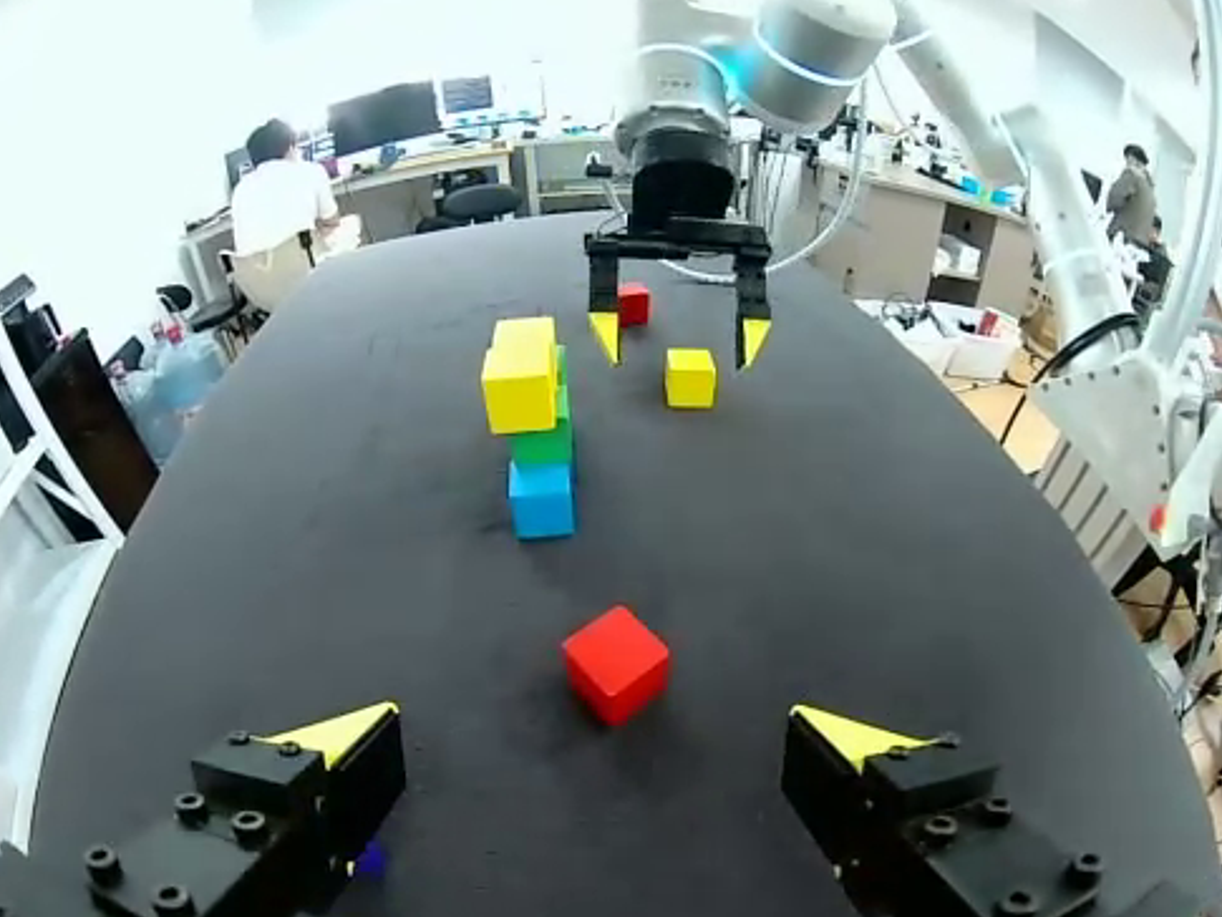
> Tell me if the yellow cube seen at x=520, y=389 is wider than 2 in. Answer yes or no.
no
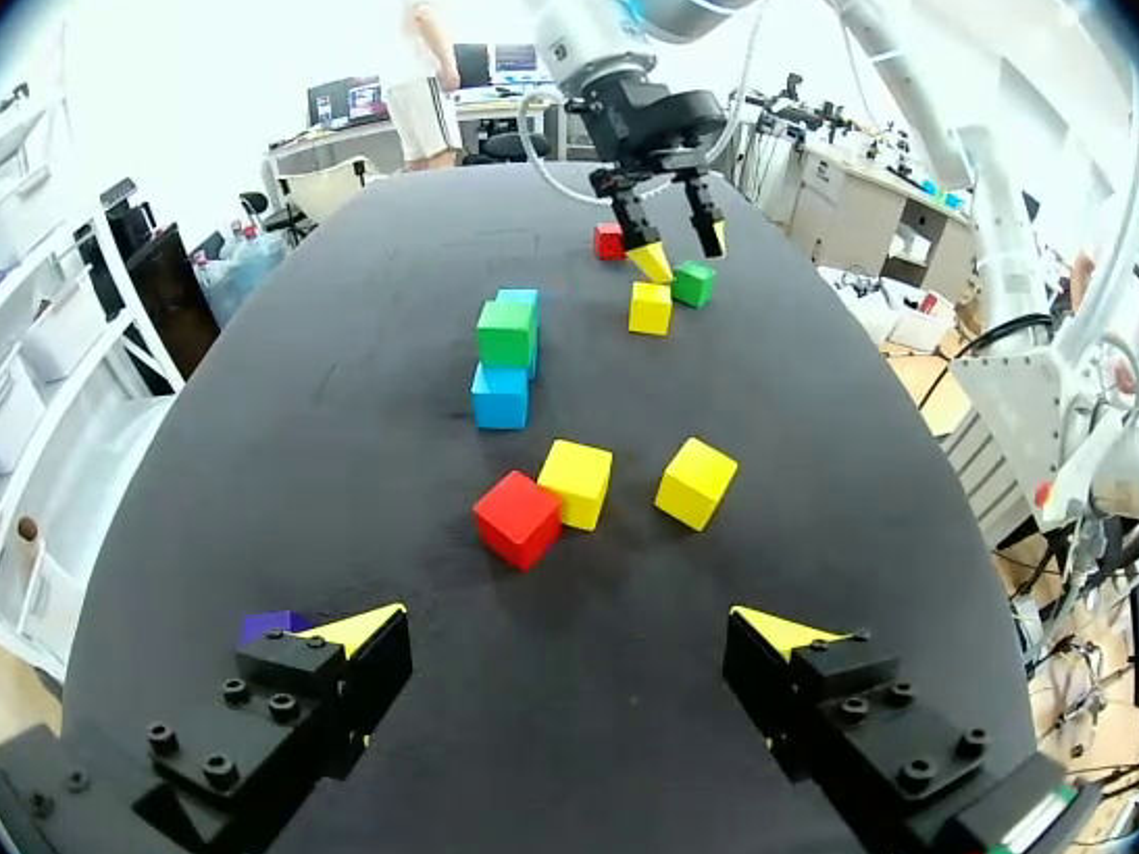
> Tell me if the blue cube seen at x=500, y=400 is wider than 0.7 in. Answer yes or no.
yes
